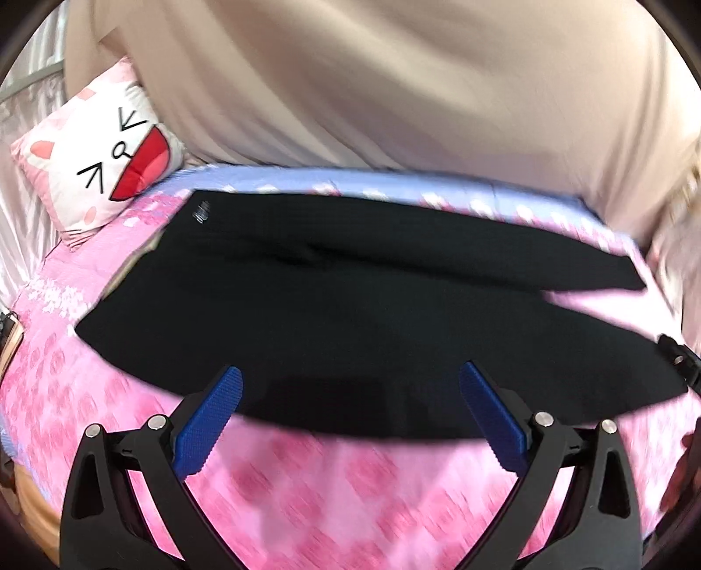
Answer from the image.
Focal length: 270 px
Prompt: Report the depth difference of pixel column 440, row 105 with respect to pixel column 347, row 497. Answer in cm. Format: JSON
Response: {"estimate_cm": 16.8}

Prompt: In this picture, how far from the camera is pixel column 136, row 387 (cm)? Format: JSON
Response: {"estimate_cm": 18.5}

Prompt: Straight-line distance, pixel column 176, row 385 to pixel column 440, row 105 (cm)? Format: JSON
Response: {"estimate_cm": 47.0}

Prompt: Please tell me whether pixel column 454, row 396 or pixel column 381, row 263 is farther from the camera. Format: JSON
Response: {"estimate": "pixel column 381, row 263"}

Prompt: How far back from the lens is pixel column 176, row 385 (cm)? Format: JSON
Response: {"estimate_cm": 19.1}

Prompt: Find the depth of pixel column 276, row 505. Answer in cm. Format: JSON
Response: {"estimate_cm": 13.8}

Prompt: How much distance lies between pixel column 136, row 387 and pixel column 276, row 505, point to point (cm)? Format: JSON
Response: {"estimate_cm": 17.0}

